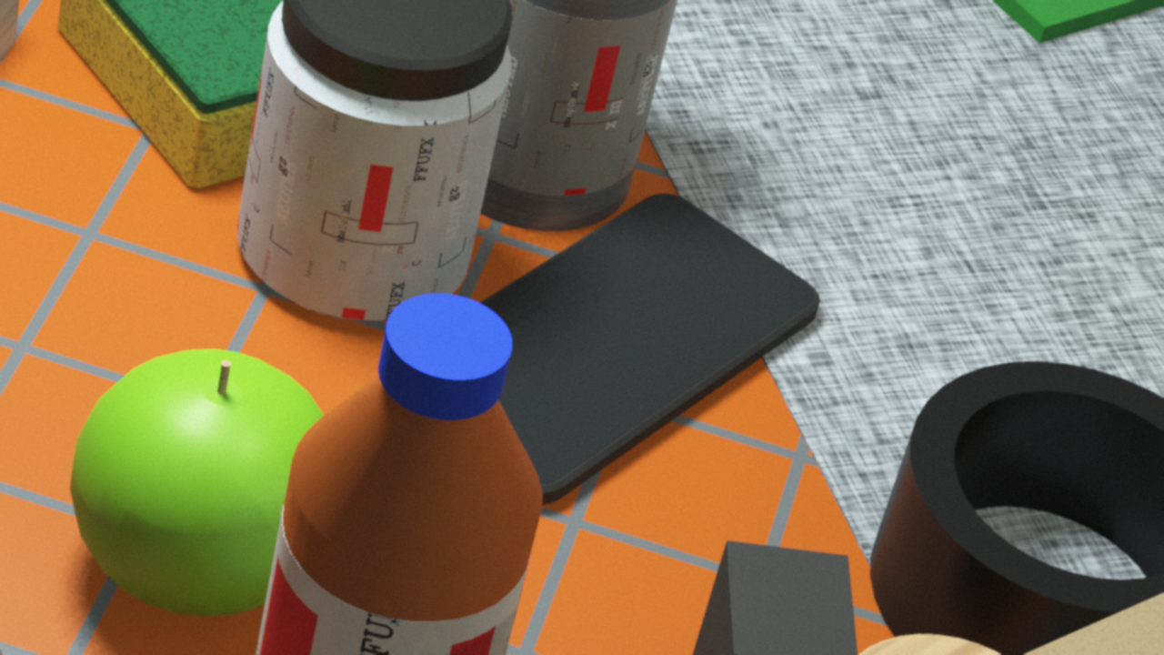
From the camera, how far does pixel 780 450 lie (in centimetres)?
106.0

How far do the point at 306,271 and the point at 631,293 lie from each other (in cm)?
10.4

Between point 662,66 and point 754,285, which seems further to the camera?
point 662,66

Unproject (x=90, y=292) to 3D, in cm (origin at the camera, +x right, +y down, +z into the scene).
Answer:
(-14.7, -1.1, 105.5)

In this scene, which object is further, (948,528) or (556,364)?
(556,364)

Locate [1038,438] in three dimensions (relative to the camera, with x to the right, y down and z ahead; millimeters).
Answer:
(135, 33, 1040)

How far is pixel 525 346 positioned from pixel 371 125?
0.300 feet

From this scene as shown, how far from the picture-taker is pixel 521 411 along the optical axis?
1.038 m

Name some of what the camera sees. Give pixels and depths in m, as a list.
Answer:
- bottle [409, 501]: 0.831 m

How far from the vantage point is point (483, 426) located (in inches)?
32.83

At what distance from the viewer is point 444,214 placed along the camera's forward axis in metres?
1.043

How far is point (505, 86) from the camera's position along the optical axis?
1033 millimetres

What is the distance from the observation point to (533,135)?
3.580ft

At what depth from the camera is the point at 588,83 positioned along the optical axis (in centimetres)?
107.8

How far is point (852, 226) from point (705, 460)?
0.430 feet

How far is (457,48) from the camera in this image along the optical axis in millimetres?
1010

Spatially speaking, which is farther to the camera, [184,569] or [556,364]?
[556,364]

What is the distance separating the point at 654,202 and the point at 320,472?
30.3 cm
